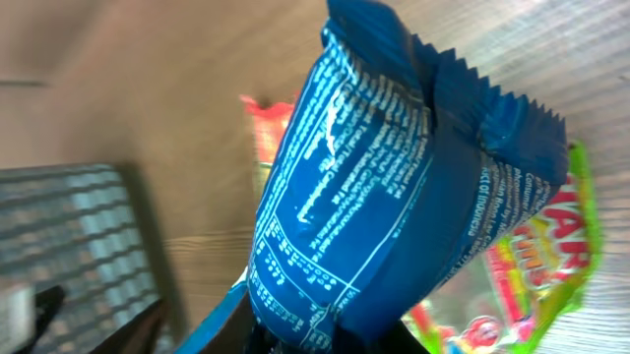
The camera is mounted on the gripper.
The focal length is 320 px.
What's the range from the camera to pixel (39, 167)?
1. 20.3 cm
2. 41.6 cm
2. 41.6 cm
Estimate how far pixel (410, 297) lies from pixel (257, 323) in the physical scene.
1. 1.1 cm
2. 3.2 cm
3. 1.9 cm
2. 3.2 cm
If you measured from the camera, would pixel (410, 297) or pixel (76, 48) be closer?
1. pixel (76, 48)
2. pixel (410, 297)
2. pixel (410, 297)
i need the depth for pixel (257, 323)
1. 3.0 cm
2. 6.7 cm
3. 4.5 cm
2. 6.7 cm
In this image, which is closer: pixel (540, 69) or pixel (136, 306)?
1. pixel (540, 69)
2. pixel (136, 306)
1. pixel (540, 69)
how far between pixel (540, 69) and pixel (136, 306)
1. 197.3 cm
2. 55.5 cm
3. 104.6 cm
2. 55.5 cm
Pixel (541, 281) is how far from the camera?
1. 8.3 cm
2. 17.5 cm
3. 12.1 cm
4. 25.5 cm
2. 17.5 cm
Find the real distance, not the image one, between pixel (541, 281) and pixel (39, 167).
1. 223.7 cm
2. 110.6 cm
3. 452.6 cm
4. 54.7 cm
4. 54.7 cm
